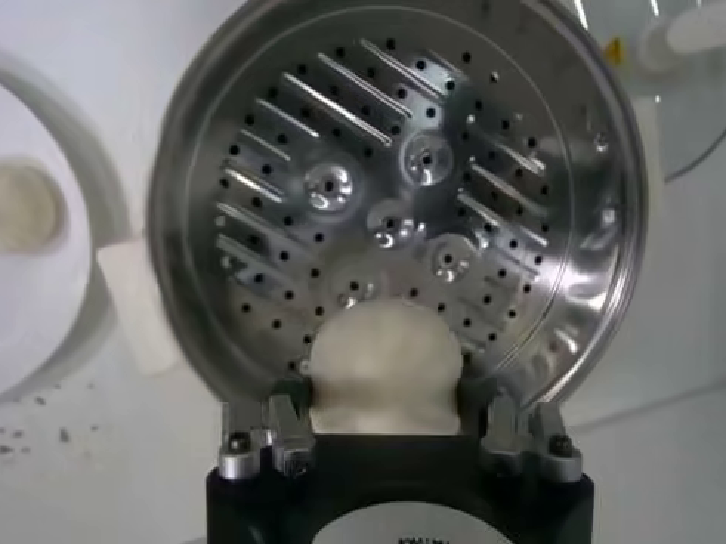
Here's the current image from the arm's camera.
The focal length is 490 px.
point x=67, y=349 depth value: 46.5 centimeters.
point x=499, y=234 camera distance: 37.0 centimeters.
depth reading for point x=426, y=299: 36.5 centimeters.
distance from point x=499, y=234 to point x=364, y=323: 18.1 centimeters.
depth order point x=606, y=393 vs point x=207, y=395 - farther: Point x=606, y=393.
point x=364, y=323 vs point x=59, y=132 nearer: Point x=364, y=323.
